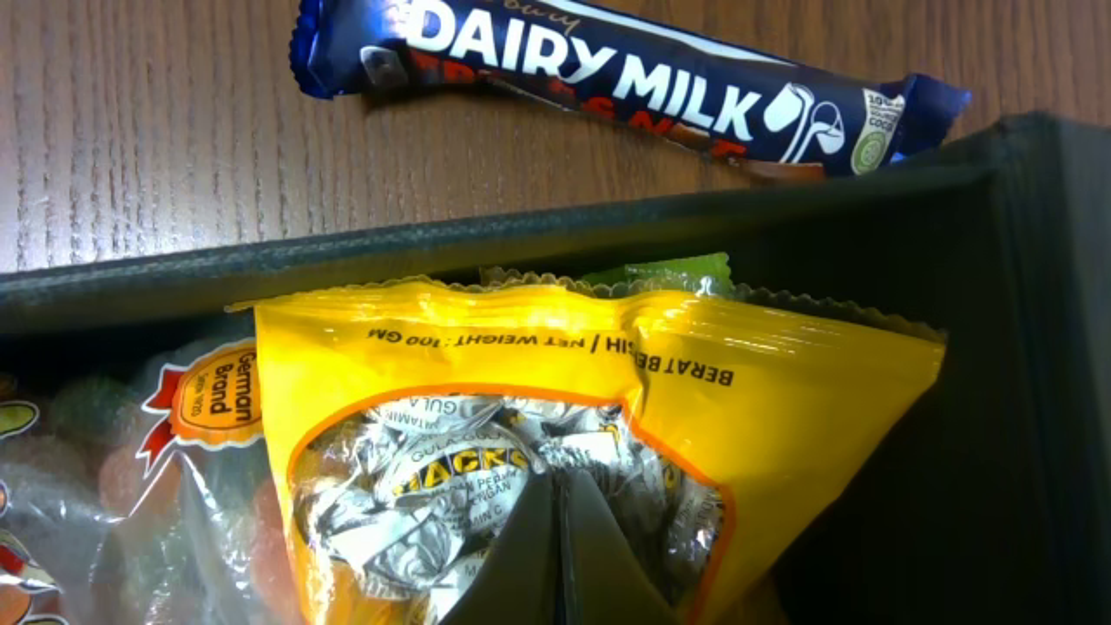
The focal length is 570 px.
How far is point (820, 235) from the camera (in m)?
0.095
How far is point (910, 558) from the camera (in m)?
0.087
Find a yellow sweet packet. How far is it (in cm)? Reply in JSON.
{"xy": [754, 396], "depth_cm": 8.4}
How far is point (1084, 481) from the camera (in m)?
0.063
